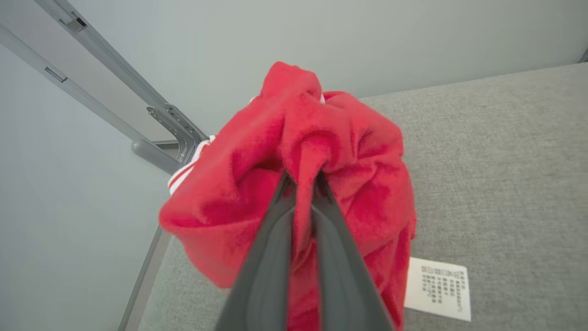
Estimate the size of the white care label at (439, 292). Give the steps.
Physical span ≈ 2.6 cm
Edges: (436, 314), (445, 263)
Span in the image = √((445 - 436)² + (314 - 263)²) = 52 px
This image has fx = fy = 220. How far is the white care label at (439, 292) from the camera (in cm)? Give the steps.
Distance from the camera = focal length · physical span / span in the image = 220 · 2.6 / 52 = 11.0 cm
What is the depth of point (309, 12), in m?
0.389
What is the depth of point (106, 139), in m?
0.482
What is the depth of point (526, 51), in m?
0.384
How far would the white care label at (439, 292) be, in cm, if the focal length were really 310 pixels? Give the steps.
Distance from the camera = focal length · physical span / span in the image = 310 · 2.6 / 52 = 15.5 cm
